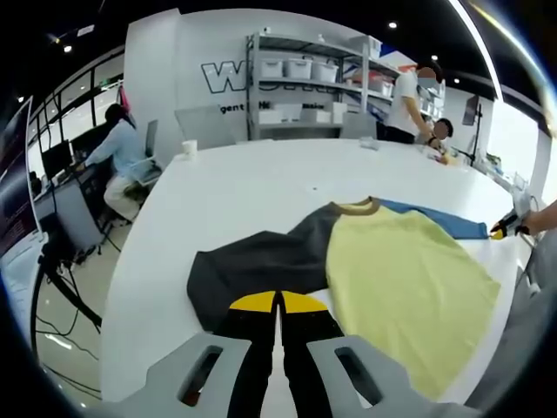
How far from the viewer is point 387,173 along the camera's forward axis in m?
0.61

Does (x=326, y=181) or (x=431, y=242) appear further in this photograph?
(x=326, y=181)

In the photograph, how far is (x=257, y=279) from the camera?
24.4cm

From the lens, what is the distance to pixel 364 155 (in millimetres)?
798

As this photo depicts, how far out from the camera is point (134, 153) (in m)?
1.29

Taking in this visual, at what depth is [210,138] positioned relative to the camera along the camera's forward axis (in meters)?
1.01

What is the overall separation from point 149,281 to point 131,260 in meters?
0.08

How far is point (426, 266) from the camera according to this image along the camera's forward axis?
0.25 meters

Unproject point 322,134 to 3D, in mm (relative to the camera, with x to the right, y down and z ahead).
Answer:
(623, -1145, 2658)

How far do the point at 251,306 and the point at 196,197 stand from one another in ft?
1.40

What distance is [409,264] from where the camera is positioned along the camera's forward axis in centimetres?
25.7

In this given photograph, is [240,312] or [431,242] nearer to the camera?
[240,312]

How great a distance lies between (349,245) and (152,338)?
1.115 feet

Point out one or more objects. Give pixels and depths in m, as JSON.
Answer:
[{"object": "garment", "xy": [400, 270], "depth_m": 0.248}]

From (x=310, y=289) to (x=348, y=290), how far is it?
0.05 m

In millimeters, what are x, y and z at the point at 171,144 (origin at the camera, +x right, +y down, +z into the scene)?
(-1471, -854, 2026)

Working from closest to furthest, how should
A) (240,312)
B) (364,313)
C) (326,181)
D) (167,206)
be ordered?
(240,312), (364,313), (167,206), (326,181)

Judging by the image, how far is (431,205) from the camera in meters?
0.43
